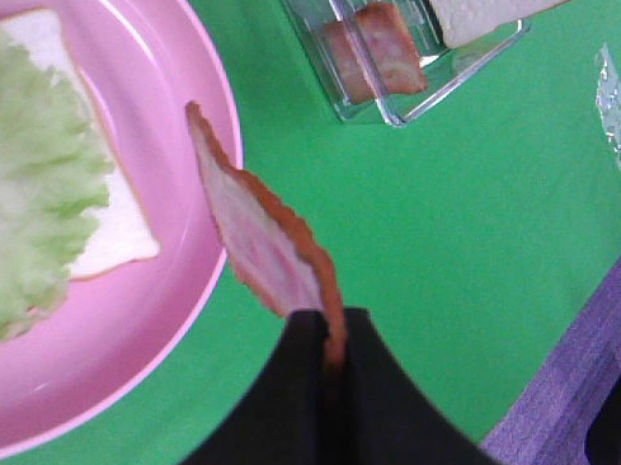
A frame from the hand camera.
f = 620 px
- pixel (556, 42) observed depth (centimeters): 46.2
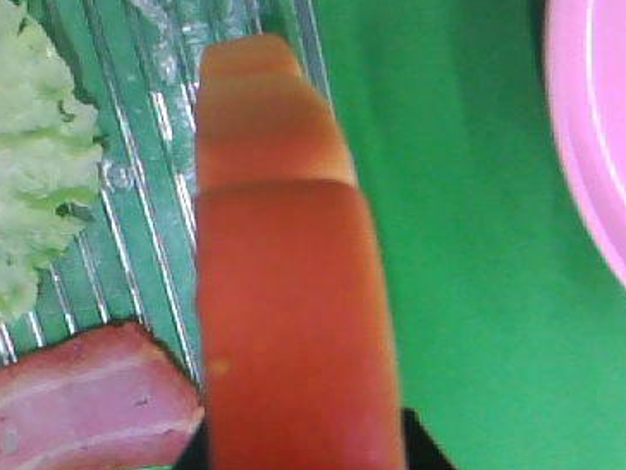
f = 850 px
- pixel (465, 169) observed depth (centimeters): 25.0
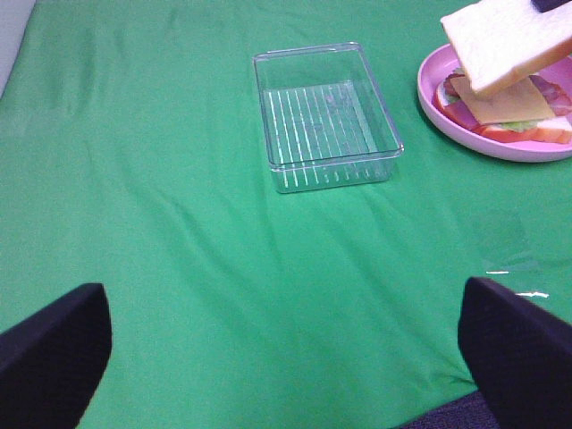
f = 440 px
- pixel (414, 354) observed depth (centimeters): 34.9
